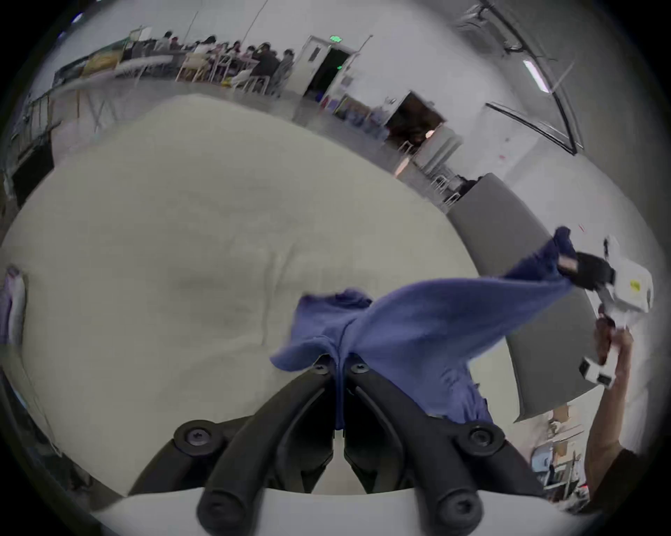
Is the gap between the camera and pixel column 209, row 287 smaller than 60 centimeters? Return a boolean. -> True
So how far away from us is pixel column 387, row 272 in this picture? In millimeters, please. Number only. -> 517
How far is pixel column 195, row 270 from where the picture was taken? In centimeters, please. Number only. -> 27.1
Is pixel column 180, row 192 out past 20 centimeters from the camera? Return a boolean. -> True
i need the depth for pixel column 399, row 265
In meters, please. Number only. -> 0.570
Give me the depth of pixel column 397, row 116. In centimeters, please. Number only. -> 532.9
